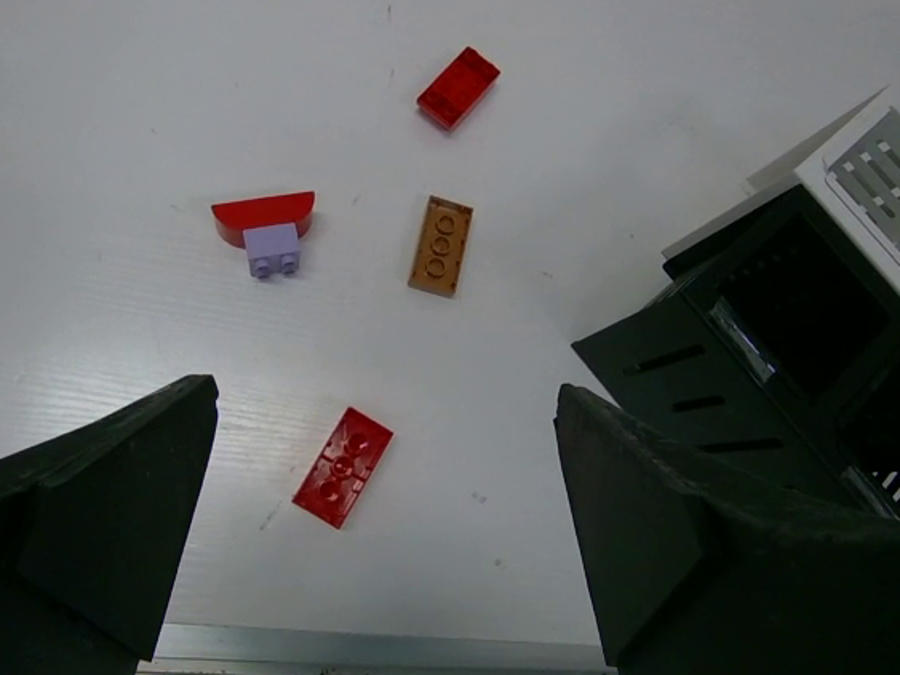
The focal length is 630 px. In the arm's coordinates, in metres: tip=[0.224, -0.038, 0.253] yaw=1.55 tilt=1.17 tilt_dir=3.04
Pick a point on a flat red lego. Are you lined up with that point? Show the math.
Flat red lego: pixel (342, 466)
Where the gripper would land if lowered straight down: (317, 459)
Error right in the image ≈ 0.015 m
Error up in the image ≈ -0.004 m
Image right, in the arm's axes = (cos(yaw), sin(yaw)) = (cos(1.55), sin(1.55)) = (0.021, 1.000)
Image up, in the arm's axes = (-sin(yaw), cos(yaw)) = (-1.000, 0.021)
Move = error right * image right + error up * image up = 0.015 * (0.021, 1.000) + (-0.004) * (-1.000, 0.021) = (0.004, 0.015) m
New position = tip + move = (0.224, -0.038) + (0.004, 0.015) = (0.228, -0.023) m
Length of the move = sqrt(0.004^2 + 0.015^2) = 0.016 m
Lined up (within 0.02 m)? 0.016 < 0.02, so yes
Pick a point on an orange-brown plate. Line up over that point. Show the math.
Orange-brown plate: pixel (442, 245)
Where the gripper would land if lowered straight down: (317, 459)
Error right in the image ≈ 0.076 m
Error up in the image ≈ 0.143 m
Image right, in the arm's axes = (cos(yaw), sin(yaw)) = (cos(1.55), sin(1.55)) = (0.021, 1.000)
Image up, in the arm's axes = (-sin(yaw), cos(yaw)) = (-1.000, 0.021)
Move = error right * image right + error up * image up = 0.076 * (0.021, 1.000) + 0.143 * (-1.000, 0.021) = (-0.141, 0.079) m
New position = tip + move = (0.224, -0.038) + (-0.141, 0.079) = (0.083, 0.041) m
Length of the move = sqrt((-0.141)^2 + 0.079^2) = 0.162 m
Lined up to begin with (within 0.02 m)? 0.162 >= 0.02, so no
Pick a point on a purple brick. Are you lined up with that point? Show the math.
Purple brick: pixel (272, 250)
Where the gripper would land if lowered straight down: (317, 459)
Error right in the image ≈ -0.034 m
Error up in the image ≈ 0.120 m
Image right, in the arm's axes = (cos(yaw), sin(yaw)) = (cos(1.55), sin(1.55)) = (0.021, 1.000)
Image up, in the arm's axes = (-sin(yaw), cos(yaw)) = (-1.000, 0.021)
Move = error right * image right + error up * image up = -0.034 * (0.021, 1.000) + 0.120 * (-1.000, 0.021) = (-0.121, -0.031) m
New position = tip + move = (0.224, -0.038) + (-0.121, -0.031) = (0.103, -0.069) m
Length of the move = sqrt((-0.121)^2 + (-0.031)^2) = 0.125 m
Lined up (within 0.02 m)? 0.125 >= 0.02, so no
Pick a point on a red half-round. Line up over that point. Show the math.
Red half-round: pixel (264, 216)
Where the gripper would land if lowered straight down: (317, 459)
Error right in the image ≈ -0.040 m
Error up in the image ≈ 0.142 m
Image right, in the arm's axes = (cos(yaw), sin(yaw)) = (cos(1.55), sin(1.55)) = (0.021, 1.000)
Image up, in the arm's axes = (-sin(yaw), cos(yaw)) = (-1.000, 0.021)
Move = error right * image right + error up * image up = -0.040 * (0.021, 1.000) + 0.142 * (-1.000, 0.021) = (-0.143, -0.037) m
New position = tip + move = (0.224, -0.038) + (-0.143, -0.037) = (0.081, -0.075) m
Length of the move = sqrt((-0.143)^2 + (-0.037)^2) = 0.148 m
Lined up to begin with (within 0.02 m)? 0.148 >= 0.02, so no
